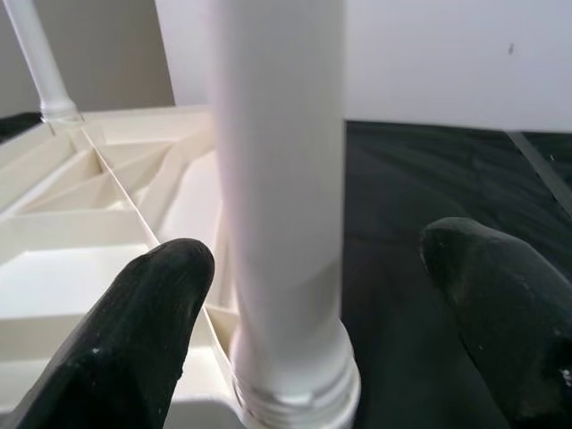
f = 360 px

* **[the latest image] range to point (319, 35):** 7.6 cm
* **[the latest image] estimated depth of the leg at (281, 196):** 9.0 cm
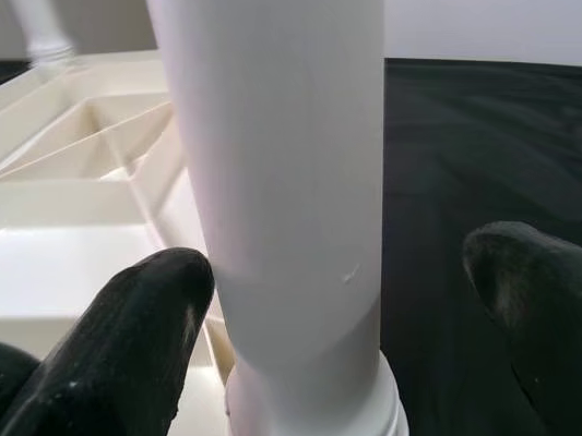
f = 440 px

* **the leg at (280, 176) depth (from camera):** 7.6 cm
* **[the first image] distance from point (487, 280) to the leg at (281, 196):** 4.8 cm
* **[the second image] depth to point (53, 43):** 48.0 cm
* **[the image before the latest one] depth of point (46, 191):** 34.8 cm
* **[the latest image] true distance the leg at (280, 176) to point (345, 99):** 1.7 cm
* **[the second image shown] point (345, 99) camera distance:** 7.4 cm
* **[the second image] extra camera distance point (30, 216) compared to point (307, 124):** 19.8 cm
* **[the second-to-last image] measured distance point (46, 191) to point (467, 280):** 38.4 cm
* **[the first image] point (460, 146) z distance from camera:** 48.4 cm
